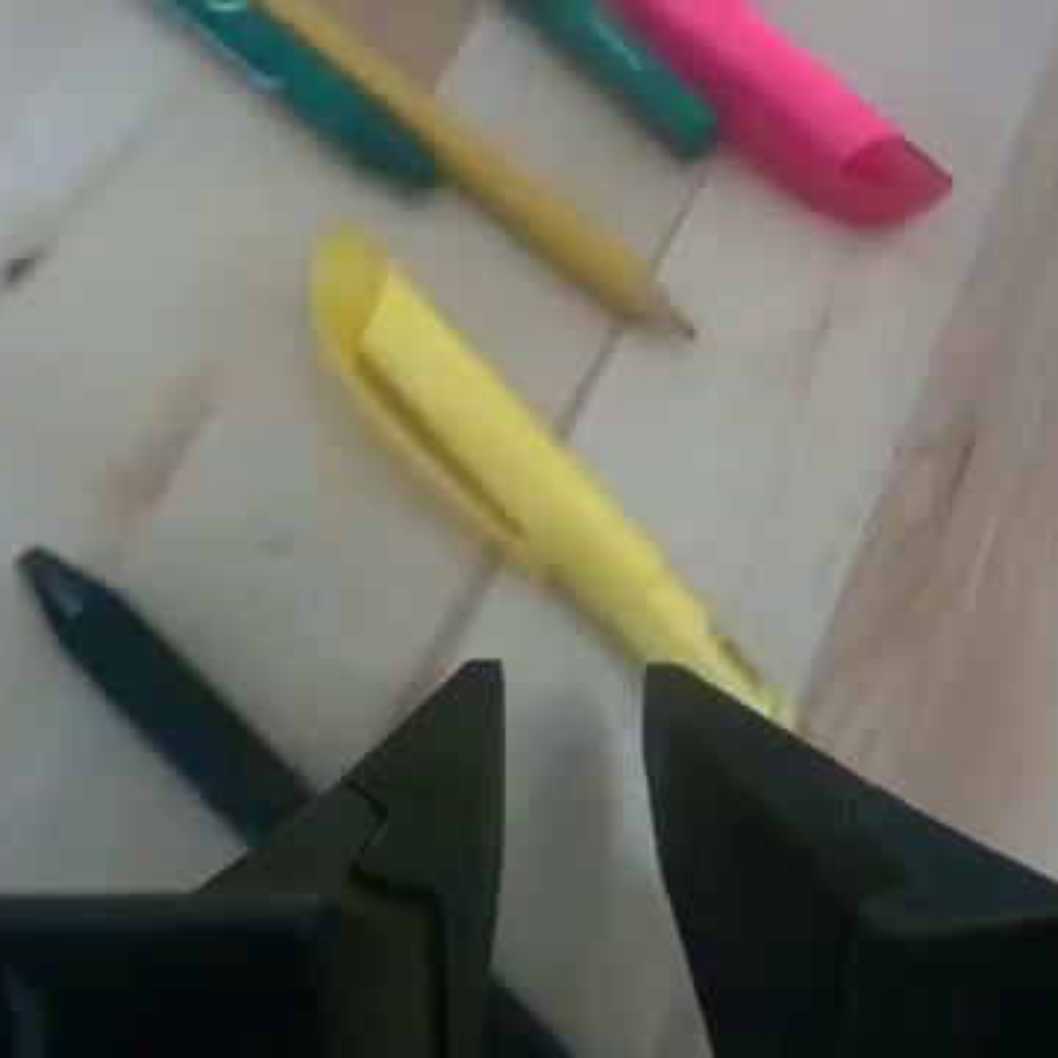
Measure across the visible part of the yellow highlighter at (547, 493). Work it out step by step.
Real span ≈ 1.5 cm
Edge pixels: (497, 541), (578, 465)
Span in the image = √((578 − 497)² + (541 − 465)²) = 111 px
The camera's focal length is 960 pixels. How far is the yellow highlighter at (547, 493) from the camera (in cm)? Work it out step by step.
Distance = focal length × real span / span in the image = 960 × 1.5 / 111 = 13.0 cm
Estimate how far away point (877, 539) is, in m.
0.14
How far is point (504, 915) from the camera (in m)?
0.11
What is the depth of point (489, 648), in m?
0.12
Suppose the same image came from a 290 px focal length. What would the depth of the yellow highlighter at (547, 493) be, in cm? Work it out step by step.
Distance = focal length × real span / span in the image = 290 × 1.5 / 111 = 3.9 cm
